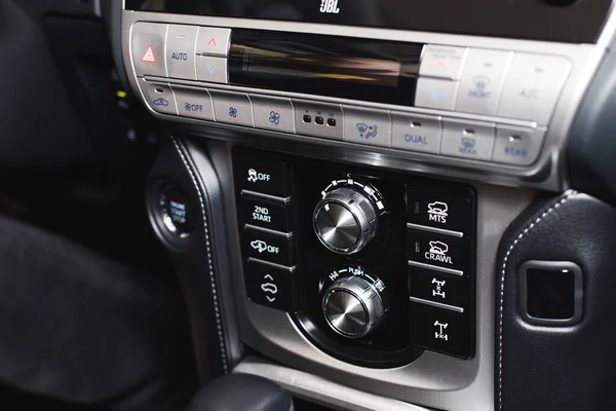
### What's the physical length of the glossy black panel @ (325, 65)? Measure in cm.
Approximately 10.4 centimeters.

### The row of control button @ (353, 122): how long? Measure in cm.
Approximately 21.9 centimeters.

### Could you tell me how long the push button switch @ (438, 212) is in the real world? Measure in cm.
My estimate is 3.8 centimeters.

### Need depth of the push button switch @ (438, 212) from the camera. Measure in cm.
About 66.9 centimeters from the camera.

### How far does the glossy black panel @ (325, 65) lie from the point of view of this shot? Measure in cm.
Somewhere near 65.1 centimeters.

